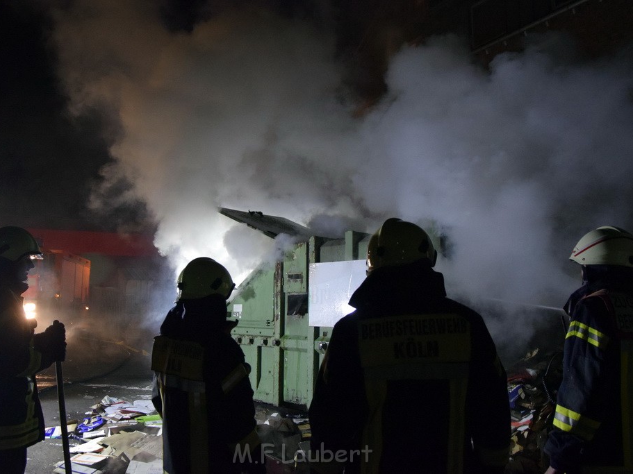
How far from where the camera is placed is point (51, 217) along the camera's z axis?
24.6m

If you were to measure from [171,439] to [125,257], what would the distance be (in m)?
25.4

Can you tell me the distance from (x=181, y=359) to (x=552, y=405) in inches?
130

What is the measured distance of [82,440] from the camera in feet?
16.2

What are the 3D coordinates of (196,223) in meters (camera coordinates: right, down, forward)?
(-2.46, -0.29, 8.98)

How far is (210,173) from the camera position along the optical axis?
9406 millimetres

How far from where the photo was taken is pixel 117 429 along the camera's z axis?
17.1ft

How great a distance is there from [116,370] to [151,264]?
17.1 metres

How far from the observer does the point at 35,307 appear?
1201cm

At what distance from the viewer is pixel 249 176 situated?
29.9ft

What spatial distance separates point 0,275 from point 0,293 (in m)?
0.18

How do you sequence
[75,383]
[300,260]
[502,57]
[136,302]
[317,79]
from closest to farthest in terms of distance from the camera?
1. [300,260]
2. [502,57]
3. [75,383]
4. [317,79]
5. [136,302]

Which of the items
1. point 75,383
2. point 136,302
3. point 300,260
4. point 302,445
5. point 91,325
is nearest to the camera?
point 302,445

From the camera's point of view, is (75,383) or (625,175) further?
(75,383)

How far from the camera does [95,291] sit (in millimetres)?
19311

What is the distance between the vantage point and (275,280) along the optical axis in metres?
5.86

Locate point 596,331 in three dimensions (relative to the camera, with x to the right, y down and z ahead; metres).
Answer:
(1.37, 0.46, 2.21)

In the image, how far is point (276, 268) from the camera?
5.85m

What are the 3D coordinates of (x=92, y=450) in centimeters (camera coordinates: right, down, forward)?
(-235, 224, 453)

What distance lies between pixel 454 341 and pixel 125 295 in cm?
2121

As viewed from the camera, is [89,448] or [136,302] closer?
[89,448]

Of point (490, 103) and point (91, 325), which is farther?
point (91, 325)

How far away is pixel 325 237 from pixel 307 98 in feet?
16.3
